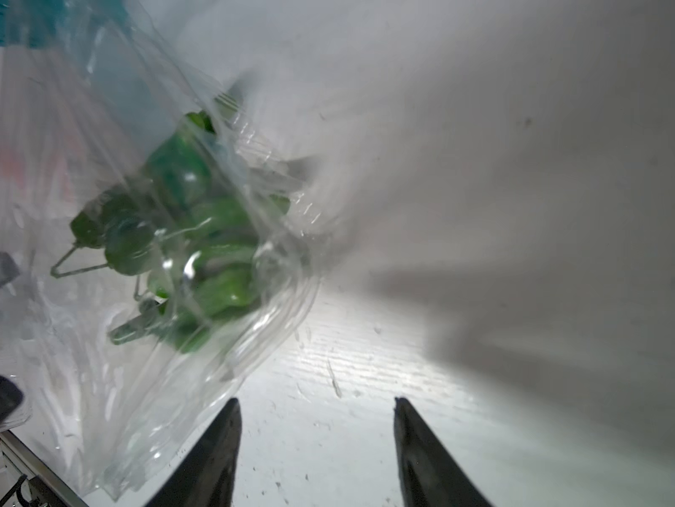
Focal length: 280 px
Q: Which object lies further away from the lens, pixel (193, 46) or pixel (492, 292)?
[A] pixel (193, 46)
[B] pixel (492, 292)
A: [A]
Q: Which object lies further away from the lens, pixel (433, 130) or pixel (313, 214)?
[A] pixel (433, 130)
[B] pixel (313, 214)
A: [B]
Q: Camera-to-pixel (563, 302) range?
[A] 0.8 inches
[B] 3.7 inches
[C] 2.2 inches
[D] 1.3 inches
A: [B]
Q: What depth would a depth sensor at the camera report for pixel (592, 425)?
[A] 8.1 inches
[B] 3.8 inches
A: [B]
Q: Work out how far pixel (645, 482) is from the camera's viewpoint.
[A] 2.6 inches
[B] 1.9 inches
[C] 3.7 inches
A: [C]
